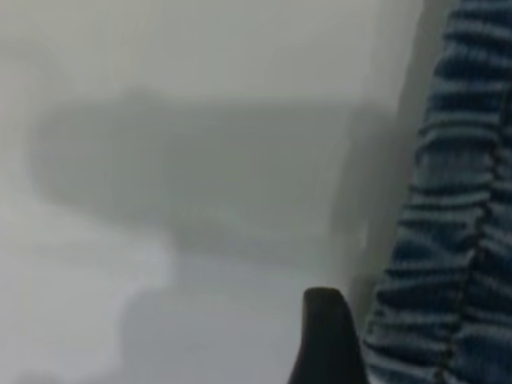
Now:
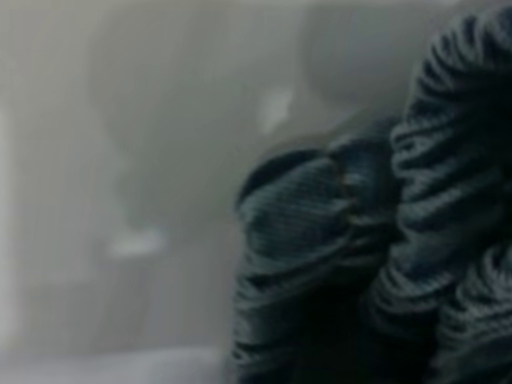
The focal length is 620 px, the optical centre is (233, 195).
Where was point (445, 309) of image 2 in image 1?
moved
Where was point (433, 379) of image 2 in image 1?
on the gripper
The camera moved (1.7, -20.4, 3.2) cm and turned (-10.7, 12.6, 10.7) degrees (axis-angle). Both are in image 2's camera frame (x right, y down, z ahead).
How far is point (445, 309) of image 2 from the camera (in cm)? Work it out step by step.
In image 1: it moved, so can't triangulate
Depth ≈ 9.8 cm
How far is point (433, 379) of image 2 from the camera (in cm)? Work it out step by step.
In image 1: it moves with the camera, so can't triangulate
Depth ≈ 9.3 cm
